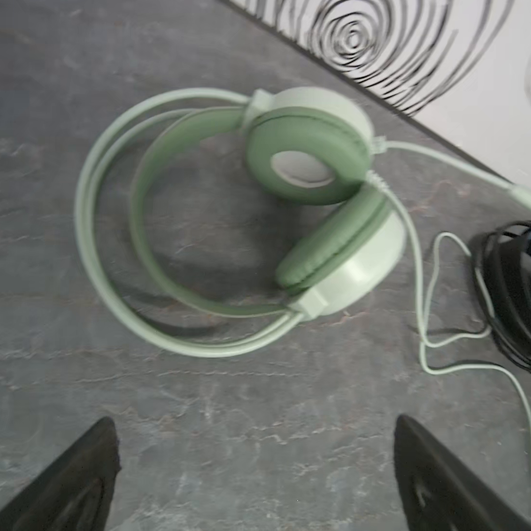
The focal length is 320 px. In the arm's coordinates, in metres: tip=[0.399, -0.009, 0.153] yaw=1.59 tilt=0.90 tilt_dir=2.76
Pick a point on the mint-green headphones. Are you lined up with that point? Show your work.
Mint-green headphones: pixel (308, 131)
Going straight down, the gripper lands at: (160, 398)
Offset right in the image ≈ 0.070 m
Offset up in the image ≈ 0.163 m
Image right, in the arm's axes = (cos(yaw), sin(yaw)) = (cos(1.59), sin(1.59)) = (-0.019, 1.000)
Image up, in the arm's axes = (-sin(yaw), cos(yaw)) = (-1.000, -0.019)
Move = offset right × image right + offset up × image up = 0.070 × (-0.019, 1.000) + 0.163 × (-1.000, -0.019) = (-0.164, 0.067) m
Target = tip + move = (0.399, -0.009) + (-0.164, 0.067) = (0.235, 0.058) m
Length of the move = √((-0.164)² + 0.067²) = 0.177 m
Lined up (within 0.02 m)? 0.177 ≥ 0.02, so no
